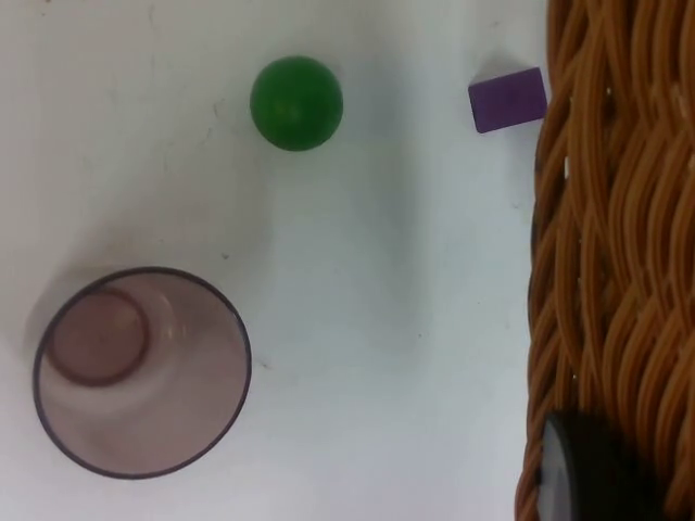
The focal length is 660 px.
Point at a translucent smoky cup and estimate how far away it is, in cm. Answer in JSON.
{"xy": [142, 372], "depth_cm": 31.2}
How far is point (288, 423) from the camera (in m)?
0.35
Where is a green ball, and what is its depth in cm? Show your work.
Location: (295, 103)
Endpoints: (296, 55), (296, 151)
Size in the image = 151 - 55 = 96 px
True size ~ 4.4 cm
Distance = focal length * true size / size in the image = 660 * 4.4 / 96 = 30.3 cm
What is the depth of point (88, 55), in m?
0.30
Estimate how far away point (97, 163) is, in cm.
30.2
